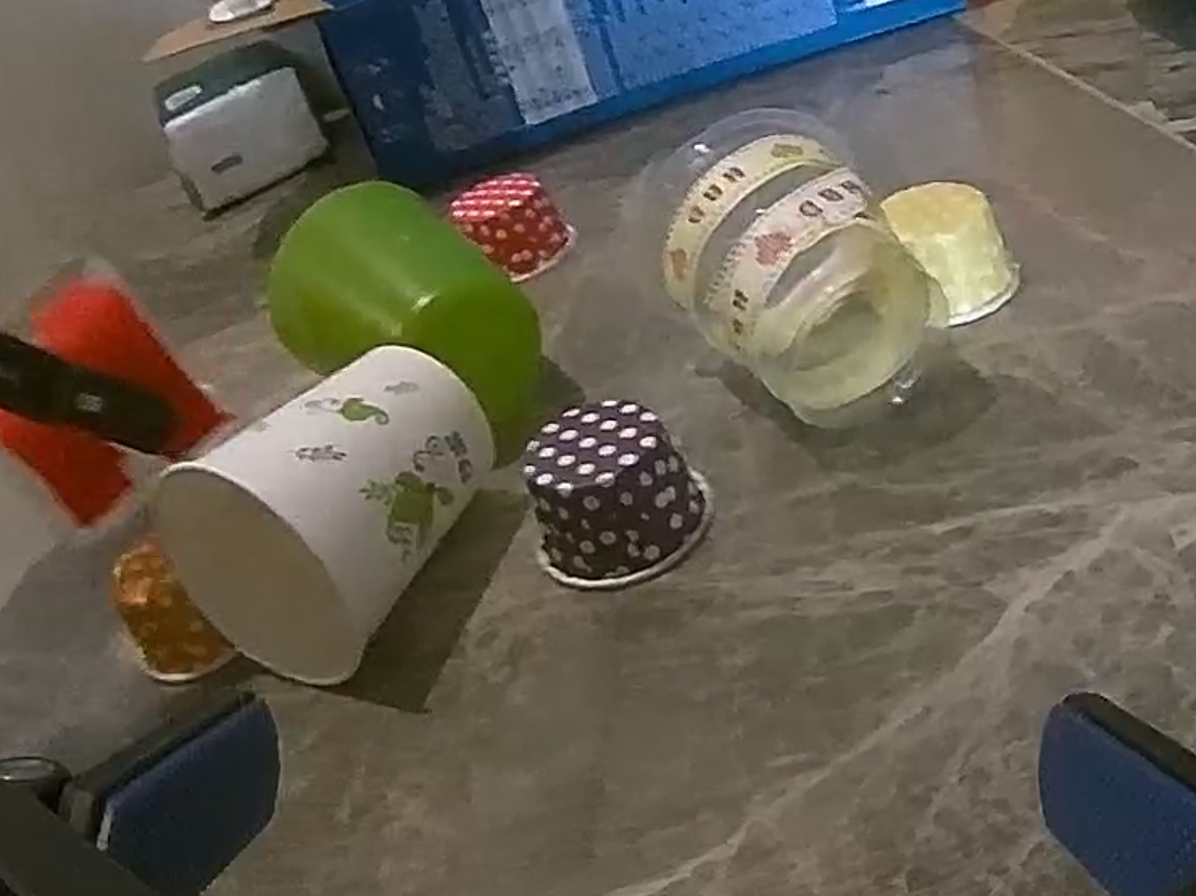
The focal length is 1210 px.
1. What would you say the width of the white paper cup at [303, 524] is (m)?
Approx. 0.059 meters.
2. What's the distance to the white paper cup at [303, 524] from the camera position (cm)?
Approx. 27.5 centimeters.
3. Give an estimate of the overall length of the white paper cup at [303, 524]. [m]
Approx. 0.094 meters.
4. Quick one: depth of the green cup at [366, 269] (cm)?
Approx. 36.8 centimeters.
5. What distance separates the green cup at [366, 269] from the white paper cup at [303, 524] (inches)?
Approx. 4.6 inches.
